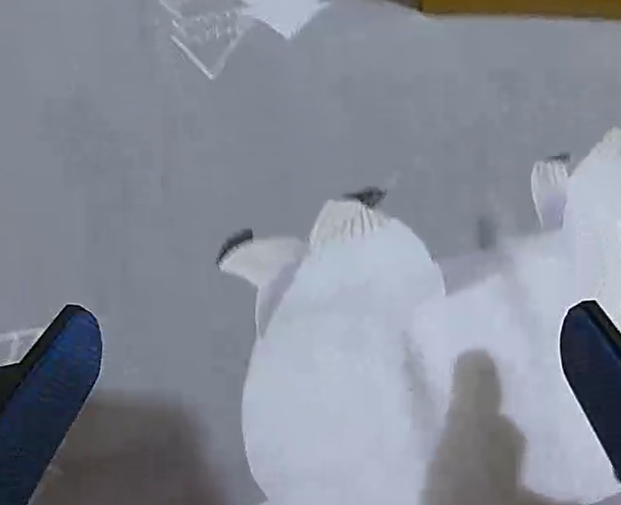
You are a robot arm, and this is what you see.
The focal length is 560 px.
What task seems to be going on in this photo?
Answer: The gripper seems to be reaching for white, glove-like fabric items on a grey surface, perhaps to pick up or sort them.
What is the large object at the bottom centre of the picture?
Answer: It is a white fabric item that looks like a glove, with a ribbed, dark-edged part at its top.
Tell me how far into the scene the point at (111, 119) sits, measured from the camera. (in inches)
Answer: 7.8 inches.
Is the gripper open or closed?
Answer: The gripper is open, with its two fingers wide apart.
